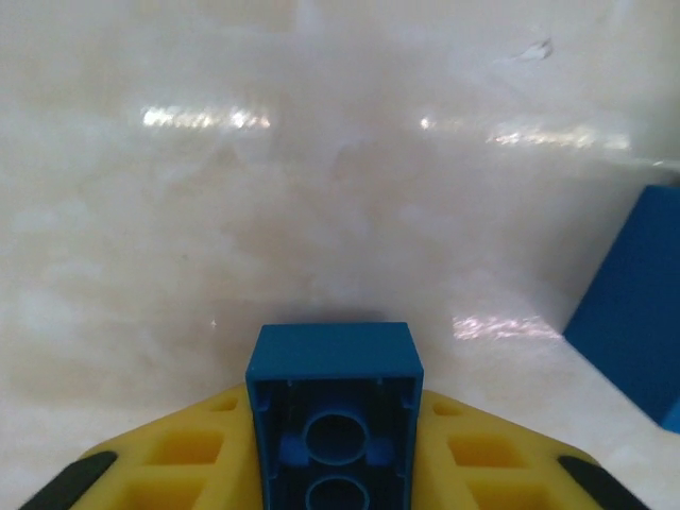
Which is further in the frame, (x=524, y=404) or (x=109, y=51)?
(x=524, y=404)

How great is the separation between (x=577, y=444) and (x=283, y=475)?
7.7 centimetres

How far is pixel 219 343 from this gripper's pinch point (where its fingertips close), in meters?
0.031

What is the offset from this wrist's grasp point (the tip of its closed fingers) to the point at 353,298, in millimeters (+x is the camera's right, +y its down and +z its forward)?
(4, -25, 1)

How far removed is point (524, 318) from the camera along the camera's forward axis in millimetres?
96

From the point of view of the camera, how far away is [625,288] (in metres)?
0.084

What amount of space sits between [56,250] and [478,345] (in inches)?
3.88

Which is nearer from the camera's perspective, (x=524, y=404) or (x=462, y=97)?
(x=462, y=97)

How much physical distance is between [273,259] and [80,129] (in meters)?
0.047

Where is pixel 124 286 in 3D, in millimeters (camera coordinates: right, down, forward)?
(-47, 6, 94)

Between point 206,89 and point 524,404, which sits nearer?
point 206,89

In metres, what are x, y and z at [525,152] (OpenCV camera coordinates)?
(0.040, -0.022, 0.085)

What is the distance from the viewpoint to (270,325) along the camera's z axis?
9.1 centimetres

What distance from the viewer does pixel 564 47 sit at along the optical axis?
8.0 cm

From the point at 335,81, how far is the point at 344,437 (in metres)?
0.069

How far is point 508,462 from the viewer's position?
70 millimetres

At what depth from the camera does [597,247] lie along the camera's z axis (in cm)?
9.1

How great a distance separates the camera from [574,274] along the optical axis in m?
0.093

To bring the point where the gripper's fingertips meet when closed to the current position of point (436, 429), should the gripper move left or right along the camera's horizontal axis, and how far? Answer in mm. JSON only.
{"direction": "right", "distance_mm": 17}

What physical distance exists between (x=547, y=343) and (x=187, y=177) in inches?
3.54

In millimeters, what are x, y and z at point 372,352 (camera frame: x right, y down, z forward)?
(7, 18, 80)

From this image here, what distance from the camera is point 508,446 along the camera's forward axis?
0.229 ft

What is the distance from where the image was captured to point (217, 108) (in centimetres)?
8.3

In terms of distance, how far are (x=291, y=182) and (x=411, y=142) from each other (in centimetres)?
2.6

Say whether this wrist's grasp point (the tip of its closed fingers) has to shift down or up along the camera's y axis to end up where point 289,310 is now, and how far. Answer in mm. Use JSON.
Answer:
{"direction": "up", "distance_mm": 22}
